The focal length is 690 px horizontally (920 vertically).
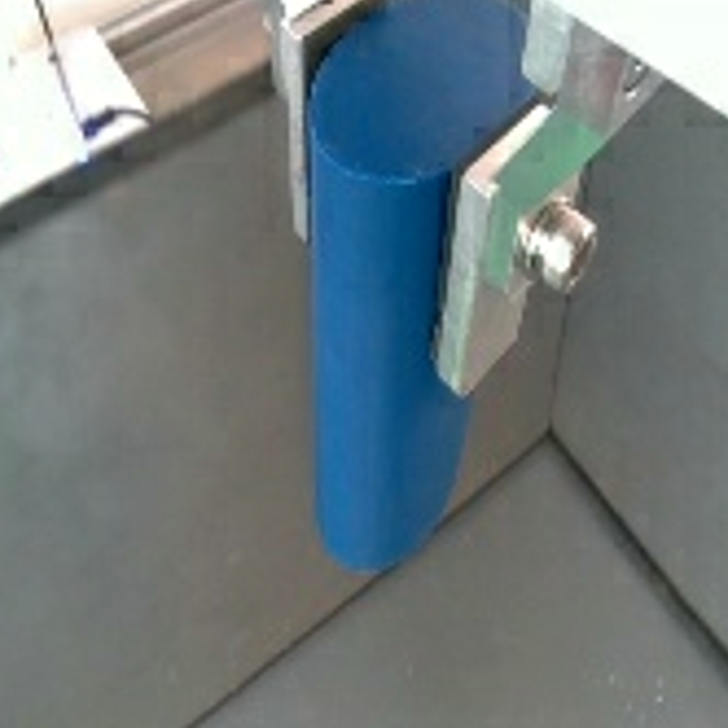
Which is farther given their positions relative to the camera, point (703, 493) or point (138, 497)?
point (703, 493)

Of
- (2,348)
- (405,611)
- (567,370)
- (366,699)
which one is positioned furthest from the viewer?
(567,370)

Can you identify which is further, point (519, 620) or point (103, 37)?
point (103, 37)

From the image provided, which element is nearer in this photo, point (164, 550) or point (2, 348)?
point (2, 348)

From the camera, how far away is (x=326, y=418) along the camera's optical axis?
169 mm

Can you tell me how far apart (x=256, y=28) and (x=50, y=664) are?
533mm

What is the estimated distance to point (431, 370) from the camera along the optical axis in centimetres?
15.3

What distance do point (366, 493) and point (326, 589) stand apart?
226 millimetres

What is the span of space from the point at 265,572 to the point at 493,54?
281mm

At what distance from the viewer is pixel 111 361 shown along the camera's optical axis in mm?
340

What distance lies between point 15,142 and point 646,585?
450 millimetres

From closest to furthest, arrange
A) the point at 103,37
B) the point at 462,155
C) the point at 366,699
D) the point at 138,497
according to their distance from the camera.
the point at 462,155 → the point at 138,497 → the point at 366,699 → the point at 103,37

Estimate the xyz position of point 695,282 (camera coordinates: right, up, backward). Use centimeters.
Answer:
(17.7, 3.2, -37.0)

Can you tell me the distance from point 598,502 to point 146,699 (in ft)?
0.918

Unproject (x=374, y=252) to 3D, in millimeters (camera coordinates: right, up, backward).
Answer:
(2, 15, -129)

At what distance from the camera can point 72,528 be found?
335mm

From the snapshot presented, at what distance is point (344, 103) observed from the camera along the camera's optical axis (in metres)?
0.131

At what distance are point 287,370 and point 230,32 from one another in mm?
433

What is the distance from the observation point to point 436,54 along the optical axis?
13.9 centimetres

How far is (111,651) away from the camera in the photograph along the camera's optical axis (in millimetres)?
344

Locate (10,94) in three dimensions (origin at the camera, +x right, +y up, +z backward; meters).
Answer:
(-0.230, 0.132, -0.450)

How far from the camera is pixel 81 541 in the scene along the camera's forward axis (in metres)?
0.337

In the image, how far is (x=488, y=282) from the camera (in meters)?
0.125
